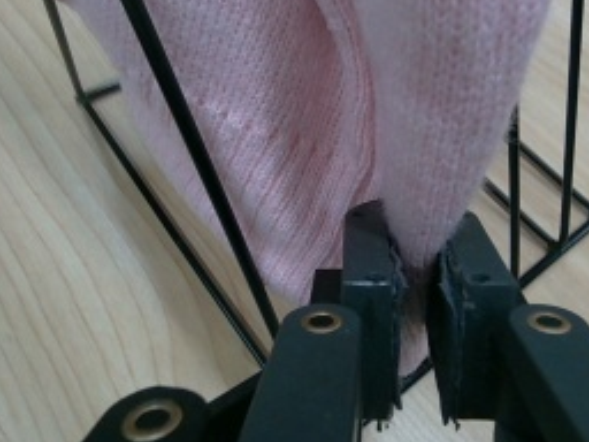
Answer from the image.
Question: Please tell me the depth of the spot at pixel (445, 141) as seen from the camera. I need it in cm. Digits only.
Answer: 7.1

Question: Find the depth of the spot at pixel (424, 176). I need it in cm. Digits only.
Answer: 7.6

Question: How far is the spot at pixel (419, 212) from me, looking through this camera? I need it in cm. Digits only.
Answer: 8.2

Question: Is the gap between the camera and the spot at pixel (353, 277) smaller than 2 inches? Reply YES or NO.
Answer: NO

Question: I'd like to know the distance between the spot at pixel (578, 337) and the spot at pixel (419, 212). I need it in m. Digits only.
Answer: 0.031

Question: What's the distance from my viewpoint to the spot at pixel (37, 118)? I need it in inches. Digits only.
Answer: 9.5

